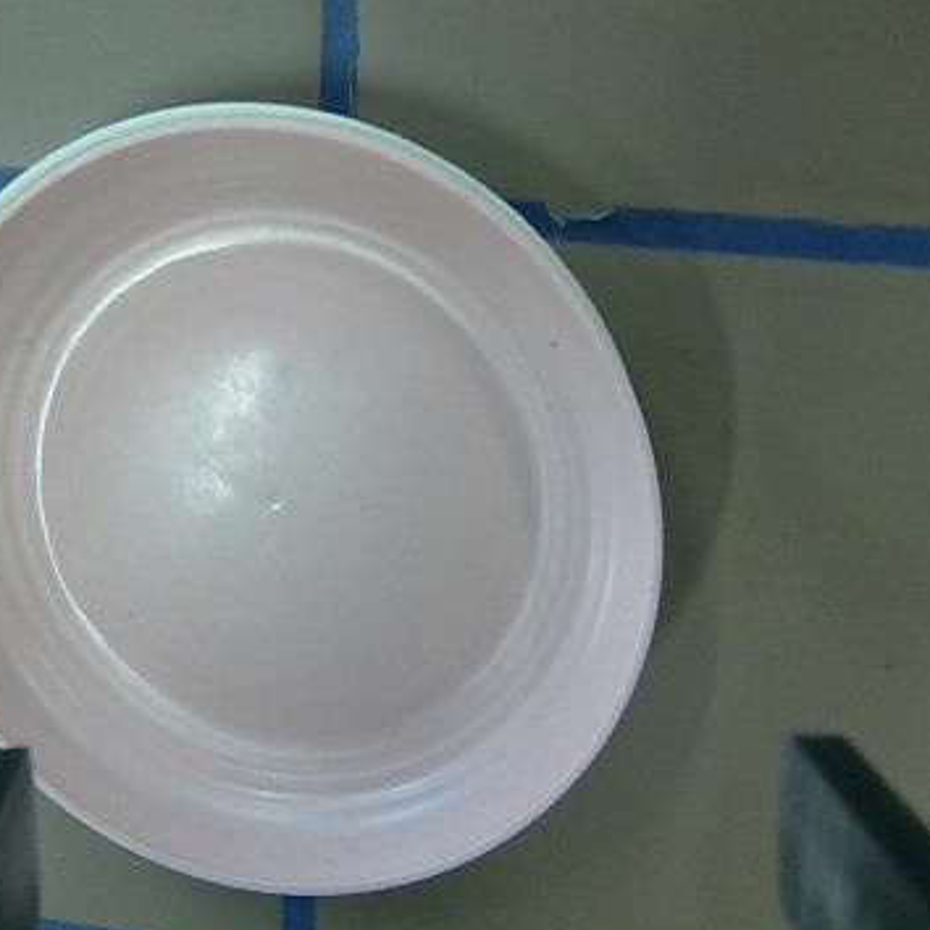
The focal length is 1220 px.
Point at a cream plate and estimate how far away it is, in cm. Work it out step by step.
Pixel: (277, 492)
Edge pixels: (277, 109), (277, 889)
Apparent size = 889 − 109 = 780 px
Actual size ≈ 20.6 cm
Depth = focal length × actual size / apparent size = 1220 × 20.6 / 780 = 32.2 cm
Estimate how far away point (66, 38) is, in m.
0.327
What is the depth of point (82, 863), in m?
0.388
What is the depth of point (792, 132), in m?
0.295
